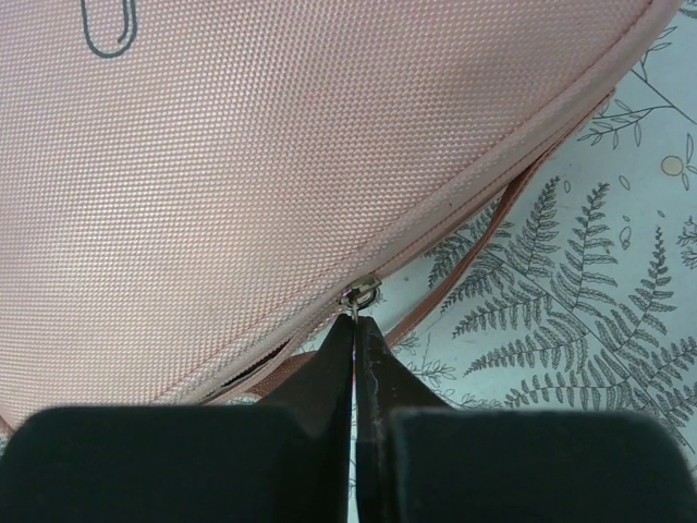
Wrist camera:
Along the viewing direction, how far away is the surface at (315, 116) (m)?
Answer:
0.119
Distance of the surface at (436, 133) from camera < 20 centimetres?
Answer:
yes
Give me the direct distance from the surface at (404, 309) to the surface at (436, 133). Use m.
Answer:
0.119
